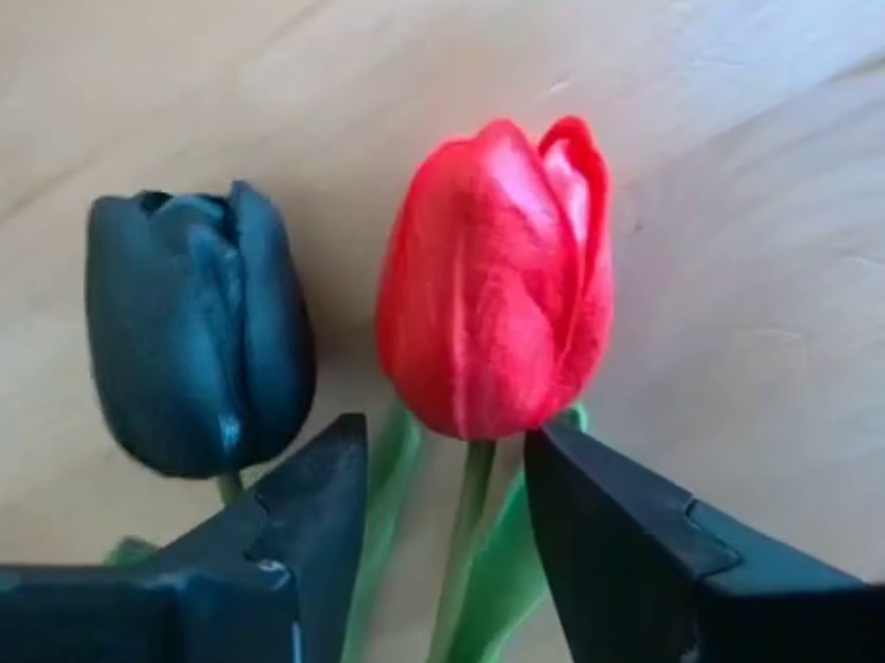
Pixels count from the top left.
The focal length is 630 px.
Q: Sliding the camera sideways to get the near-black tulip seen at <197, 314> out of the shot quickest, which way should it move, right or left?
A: right
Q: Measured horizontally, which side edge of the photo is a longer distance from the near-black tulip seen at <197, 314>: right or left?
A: right
